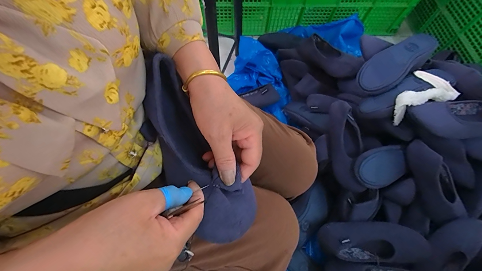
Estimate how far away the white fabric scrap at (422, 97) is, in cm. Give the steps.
Edges: (392, 123), (460, 93)
Actual size across the view ≈ 19.4 cm
Size in the image = √((460 − 392)² + (123 − 93)²) = 74 px
Focal length ≈ 220 px
Depth = focal length × actual size / size in the image = 220 × 19.4 / 74 = 57.7 cm
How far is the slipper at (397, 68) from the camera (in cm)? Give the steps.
Edges: (360, 88), (431, 35)
Actual size across the view ≈ 24.4 cm
Size in the image = √((431 − 360)² + (88 − 35)²) = 89 px
Depth = focal length × actual size / size in the image = 220 × 24.4 / 89 = 60.3 cm
